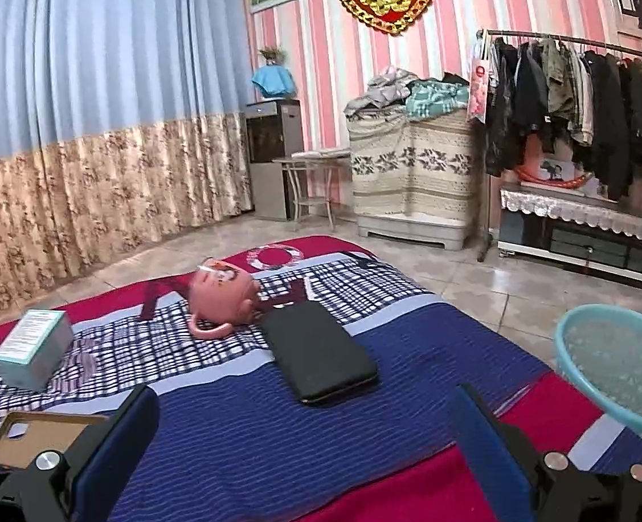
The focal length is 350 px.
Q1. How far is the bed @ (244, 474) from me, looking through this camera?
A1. 0.2 meters.

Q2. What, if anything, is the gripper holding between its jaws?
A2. Nothing; the jaws are empty.

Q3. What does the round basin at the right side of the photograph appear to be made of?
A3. It appears to be made of plastic.

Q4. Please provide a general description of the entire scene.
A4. The photograph shows a domestic room in which a surface covered with patterned red, blue and checked fabric occupies the foreground, with a pink item, a dark flat case and a tissue-style box resting upon it. Behind it are a tiled floor, long two-part curtains, pink striped walls and a rack of hanging clothes. Two dark gripper jaws are visible along the lower edge of the view.

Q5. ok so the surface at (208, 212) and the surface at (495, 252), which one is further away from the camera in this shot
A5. The surface at (208, 212).

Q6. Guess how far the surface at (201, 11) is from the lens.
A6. 2.3 meters.

